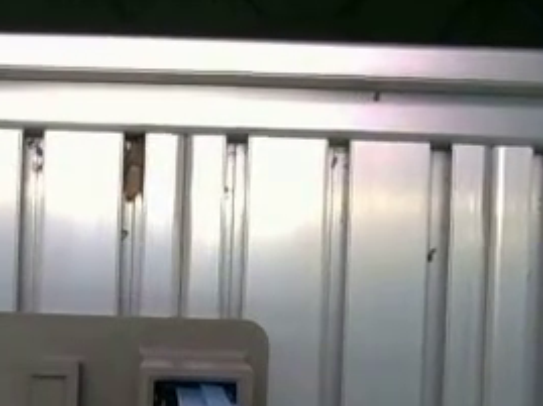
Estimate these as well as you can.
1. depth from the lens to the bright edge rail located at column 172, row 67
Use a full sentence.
The range from the camera to the bright edge rail located at column 172, row 67 is 31.7 centimeters.
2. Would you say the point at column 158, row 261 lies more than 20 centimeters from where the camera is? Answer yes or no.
Yes
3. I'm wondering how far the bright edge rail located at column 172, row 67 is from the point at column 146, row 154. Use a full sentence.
The vector from the point at column 146, row 154 to the bright edge rail located at column 172, row 67 has a length of 3.5 centimeters.
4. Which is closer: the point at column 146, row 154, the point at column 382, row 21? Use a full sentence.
Between the point at column 146, row 154 and the point at column 382, row 21, the lens is nearest to the point at column 146, row 154.
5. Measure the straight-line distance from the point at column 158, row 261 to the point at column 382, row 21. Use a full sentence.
A straight line from the point at column 158, row 261 to the point at column 382, row 21 would be 94.9 centimeters long.
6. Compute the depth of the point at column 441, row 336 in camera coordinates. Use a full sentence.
In this image, the depth of the point at column 441, row 336 is roughly 32.3 centimeters.
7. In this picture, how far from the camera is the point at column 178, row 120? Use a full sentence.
From the lens, the point at column 178, row 120 is about 31.9 centimeters away.
